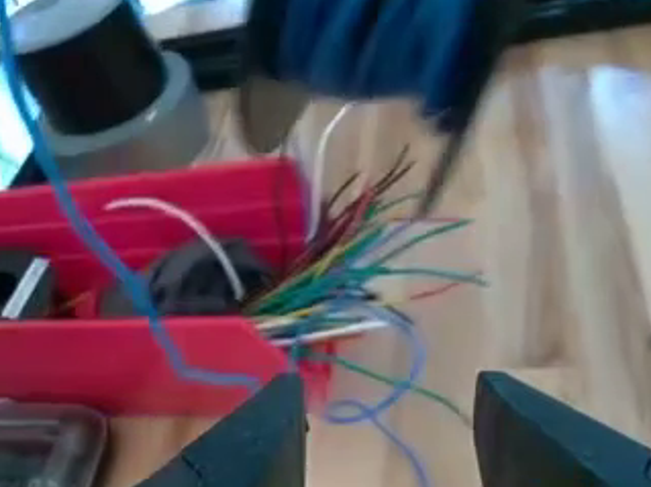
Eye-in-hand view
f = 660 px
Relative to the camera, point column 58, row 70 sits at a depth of 48 cm.
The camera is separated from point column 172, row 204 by 36 cm.
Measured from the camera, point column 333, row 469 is 32 cm away.
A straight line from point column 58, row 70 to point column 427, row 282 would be 30 cm long.
